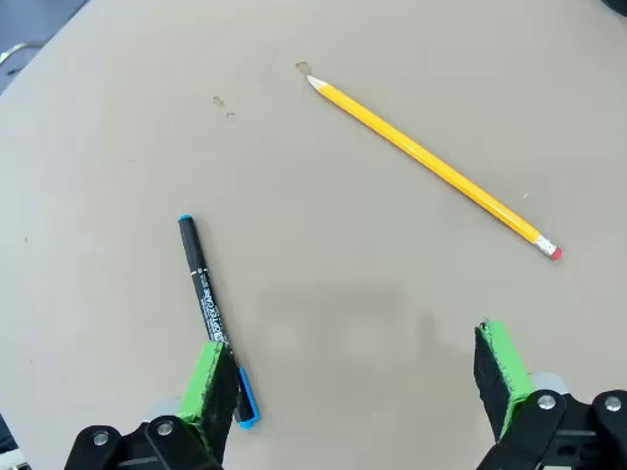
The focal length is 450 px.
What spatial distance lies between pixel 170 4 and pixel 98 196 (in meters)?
0.15

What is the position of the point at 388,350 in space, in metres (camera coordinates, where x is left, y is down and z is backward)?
(-0.042, 0.065, -0.242)

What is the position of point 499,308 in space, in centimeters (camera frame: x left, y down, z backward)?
(-10.2, 4.1, -23.0)

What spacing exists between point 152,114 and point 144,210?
6.6 centimetres

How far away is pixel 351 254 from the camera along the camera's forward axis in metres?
0.25

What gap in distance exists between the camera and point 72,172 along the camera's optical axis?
298 mm

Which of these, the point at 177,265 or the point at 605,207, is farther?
the point at 177,265

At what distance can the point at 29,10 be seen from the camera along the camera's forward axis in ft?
4.96

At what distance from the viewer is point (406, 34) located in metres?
0.25

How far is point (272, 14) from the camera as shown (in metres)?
0.27

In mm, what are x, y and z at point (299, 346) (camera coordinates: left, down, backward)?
(8, 64, -252)

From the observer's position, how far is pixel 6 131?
32.0 centimetres

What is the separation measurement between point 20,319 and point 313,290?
242 millimetres

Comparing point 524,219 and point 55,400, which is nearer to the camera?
point 524,219

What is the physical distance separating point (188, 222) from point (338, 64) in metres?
0.13

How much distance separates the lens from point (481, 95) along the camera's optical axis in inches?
9.51

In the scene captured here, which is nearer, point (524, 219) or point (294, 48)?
point (524, 219)

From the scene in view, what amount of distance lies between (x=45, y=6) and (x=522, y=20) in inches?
77.40

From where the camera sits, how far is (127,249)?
0.924ft

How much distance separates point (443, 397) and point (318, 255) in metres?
0.11

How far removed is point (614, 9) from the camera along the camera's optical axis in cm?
22.4
